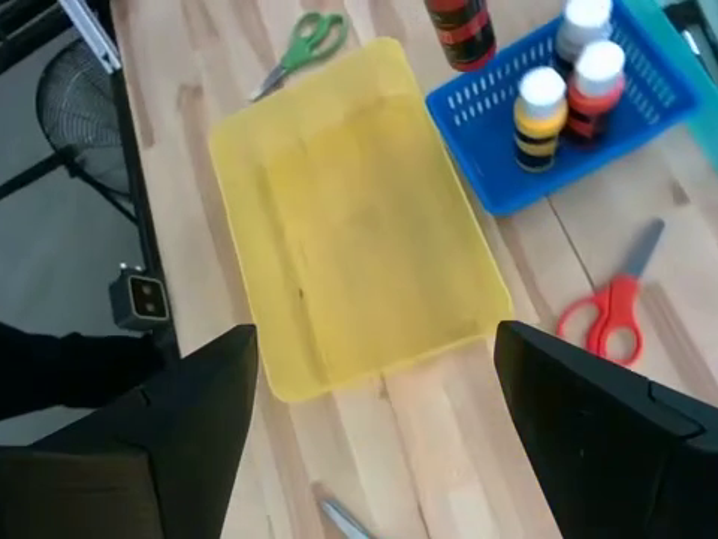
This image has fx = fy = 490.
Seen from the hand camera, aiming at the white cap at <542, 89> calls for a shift up.
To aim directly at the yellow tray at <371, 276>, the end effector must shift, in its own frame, down.
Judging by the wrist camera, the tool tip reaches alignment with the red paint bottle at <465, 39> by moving up.
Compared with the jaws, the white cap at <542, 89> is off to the right.
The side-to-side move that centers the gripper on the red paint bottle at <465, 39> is 0.066 metres right.
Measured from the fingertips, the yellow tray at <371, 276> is 0.320 metres away.
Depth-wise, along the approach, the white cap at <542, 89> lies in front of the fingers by 0.231 metres.
